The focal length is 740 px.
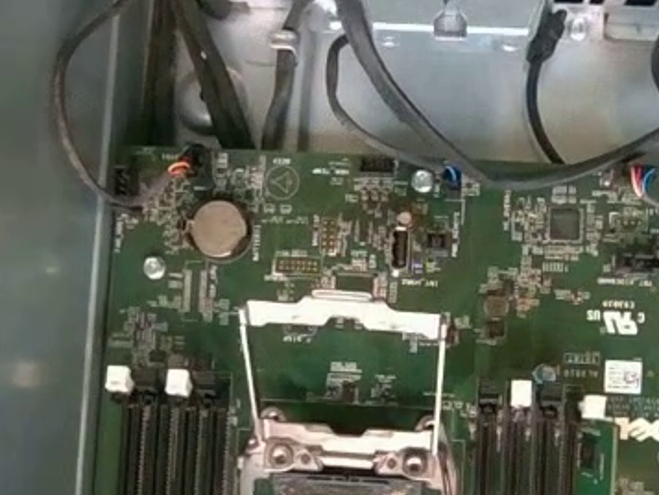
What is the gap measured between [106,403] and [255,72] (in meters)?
0.137

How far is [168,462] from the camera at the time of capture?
0.856 ft

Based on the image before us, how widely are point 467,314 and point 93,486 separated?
0.146 m

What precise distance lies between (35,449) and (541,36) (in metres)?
0.223

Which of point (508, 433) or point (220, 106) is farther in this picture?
point (220, 106)

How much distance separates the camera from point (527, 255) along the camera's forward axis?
25.5 centimetres

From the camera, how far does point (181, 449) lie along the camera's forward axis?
0.258 m

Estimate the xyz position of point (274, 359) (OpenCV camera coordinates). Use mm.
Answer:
(-19, 40, 262)

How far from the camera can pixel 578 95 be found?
0.274m

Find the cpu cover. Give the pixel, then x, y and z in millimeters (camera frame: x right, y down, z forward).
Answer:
(342, 355), at (5, 38, 259)

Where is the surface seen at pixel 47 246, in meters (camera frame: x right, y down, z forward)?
(-0.087, 0.000, 0.241)

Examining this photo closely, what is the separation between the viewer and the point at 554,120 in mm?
273

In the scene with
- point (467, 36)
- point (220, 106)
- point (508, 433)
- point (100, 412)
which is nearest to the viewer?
point (467, 36)

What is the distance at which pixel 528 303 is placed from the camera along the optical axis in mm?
252

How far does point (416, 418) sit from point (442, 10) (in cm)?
13.5

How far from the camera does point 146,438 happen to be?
0.263 metres

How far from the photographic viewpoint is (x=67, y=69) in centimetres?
25.1

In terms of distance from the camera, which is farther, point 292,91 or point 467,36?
point 292,91
